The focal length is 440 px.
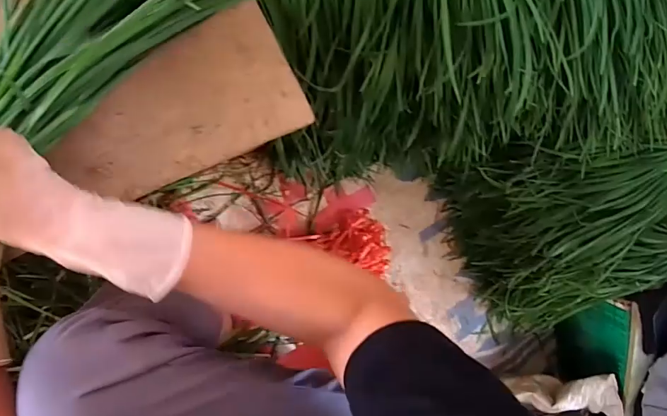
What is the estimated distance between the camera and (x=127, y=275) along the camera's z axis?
0.247 metres

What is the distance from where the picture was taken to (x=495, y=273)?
0.854 m

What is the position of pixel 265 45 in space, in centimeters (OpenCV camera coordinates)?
(-6.3, -17.2, 43.3)

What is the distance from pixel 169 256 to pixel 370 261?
53.6cm

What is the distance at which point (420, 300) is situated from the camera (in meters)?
0.884

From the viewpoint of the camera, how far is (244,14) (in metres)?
0.423

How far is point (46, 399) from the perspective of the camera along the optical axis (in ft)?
0.669

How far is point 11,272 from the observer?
1.930 ft

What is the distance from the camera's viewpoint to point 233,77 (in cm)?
42.4

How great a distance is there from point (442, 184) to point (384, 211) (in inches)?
5.34

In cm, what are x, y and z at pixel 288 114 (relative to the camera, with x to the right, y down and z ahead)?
(-4.3, -9.6, 44.0)

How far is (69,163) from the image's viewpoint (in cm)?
38.0

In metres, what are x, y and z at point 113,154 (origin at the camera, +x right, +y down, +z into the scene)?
(-0.214, -0.058, 0.390)

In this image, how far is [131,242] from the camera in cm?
24.2
